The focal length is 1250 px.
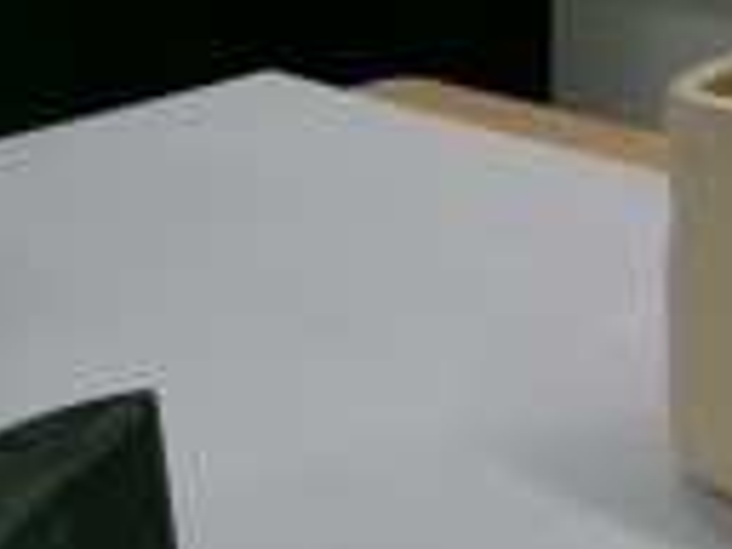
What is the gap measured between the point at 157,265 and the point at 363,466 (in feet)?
0.59

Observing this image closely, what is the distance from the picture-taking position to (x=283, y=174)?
0.59 m

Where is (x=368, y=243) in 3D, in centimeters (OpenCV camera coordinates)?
(0.3, -1.2, 50.3)

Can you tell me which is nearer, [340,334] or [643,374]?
[643,374]

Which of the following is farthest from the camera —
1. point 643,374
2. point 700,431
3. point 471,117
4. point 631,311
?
point 471,117

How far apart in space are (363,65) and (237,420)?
4.918 ft

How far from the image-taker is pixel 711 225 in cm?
27.6

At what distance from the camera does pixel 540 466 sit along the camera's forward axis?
0.34m

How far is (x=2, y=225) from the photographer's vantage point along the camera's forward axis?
0.56 m

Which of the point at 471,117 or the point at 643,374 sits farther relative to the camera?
the point at 471,117

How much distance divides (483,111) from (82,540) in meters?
0.66

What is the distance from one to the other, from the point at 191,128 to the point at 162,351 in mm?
267

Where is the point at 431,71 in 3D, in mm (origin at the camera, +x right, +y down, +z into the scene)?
(98, -277, 1747)

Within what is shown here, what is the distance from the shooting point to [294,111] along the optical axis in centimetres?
68.5

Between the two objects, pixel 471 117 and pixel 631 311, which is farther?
pixel 471 117

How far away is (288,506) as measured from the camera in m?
0.34

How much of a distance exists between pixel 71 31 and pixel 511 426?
1.35m

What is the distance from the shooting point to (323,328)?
0.43 meters

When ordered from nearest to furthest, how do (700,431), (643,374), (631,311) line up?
1. (700,431)
2. (643,374)
3. (631,311)

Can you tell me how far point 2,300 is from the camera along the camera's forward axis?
485mm

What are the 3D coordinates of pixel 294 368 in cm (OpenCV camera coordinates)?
(-2.1, 3.0, 40.8)

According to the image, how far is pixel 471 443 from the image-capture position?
0.35m

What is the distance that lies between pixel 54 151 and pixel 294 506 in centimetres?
36.2
